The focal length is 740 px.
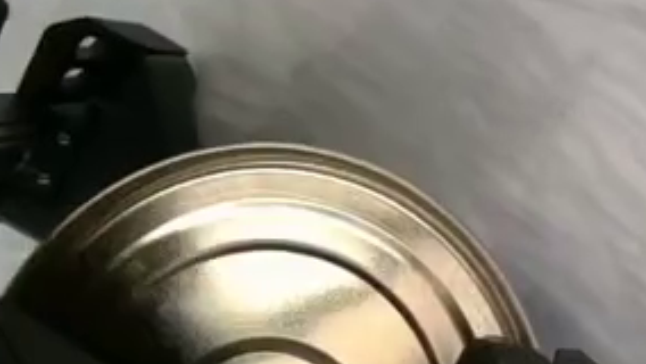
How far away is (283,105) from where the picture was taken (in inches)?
7.51

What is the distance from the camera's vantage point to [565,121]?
0.14 m

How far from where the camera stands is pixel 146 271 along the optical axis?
137mm

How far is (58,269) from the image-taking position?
138 mm

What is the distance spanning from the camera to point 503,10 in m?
0.15

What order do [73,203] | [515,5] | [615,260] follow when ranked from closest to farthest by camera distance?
[615,260] < [515,5] < [73,203]

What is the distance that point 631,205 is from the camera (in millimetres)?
128

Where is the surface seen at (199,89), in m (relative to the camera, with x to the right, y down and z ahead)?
(-0.032, -0.024, 0.212)

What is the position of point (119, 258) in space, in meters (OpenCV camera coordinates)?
(-0.034, 0.014, 0.137)

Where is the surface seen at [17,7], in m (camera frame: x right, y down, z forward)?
(-0.099, -0.057, 0.278)

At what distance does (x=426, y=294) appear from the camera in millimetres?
125

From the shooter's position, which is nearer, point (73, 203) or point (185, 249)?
point (185, 249)

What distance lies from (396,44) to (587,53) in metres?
0.05

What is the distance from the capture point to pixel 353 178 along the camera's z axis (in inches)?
5.10

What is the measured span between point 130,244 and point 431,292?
53mm

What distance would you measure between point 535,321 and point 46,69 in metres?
0.13

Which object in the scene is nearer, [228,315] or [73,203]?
[228,315]

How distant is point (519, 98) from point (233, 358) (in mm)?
75

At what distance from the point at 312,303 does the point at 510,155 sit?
50 millimetres

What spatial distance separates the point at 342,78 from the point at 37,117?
6.9 centimetres

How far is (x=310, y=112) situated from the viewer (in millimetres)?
184

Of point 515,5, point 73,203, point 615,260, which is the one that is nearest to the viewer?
point 615,260

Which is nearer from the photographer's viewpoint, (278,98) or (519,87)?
(519,87)
